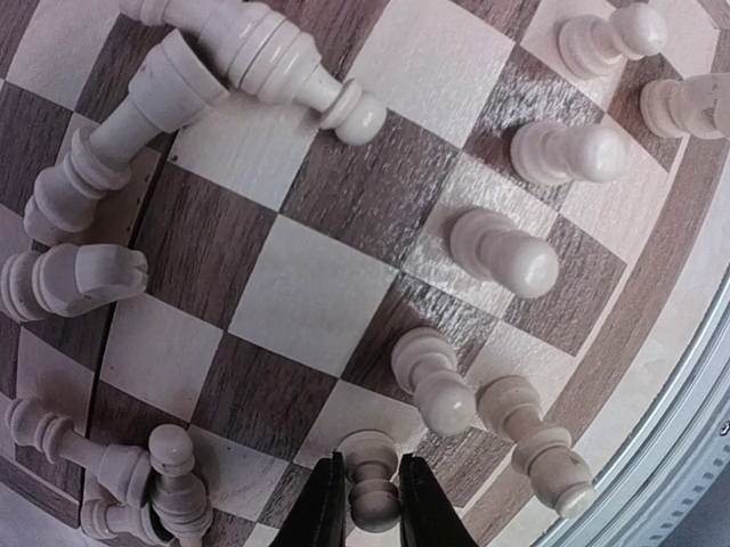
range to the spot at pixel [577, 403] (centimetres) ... 11
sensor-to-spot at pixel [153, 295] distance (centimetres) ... 9
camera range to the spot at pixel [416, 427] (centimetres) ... 10
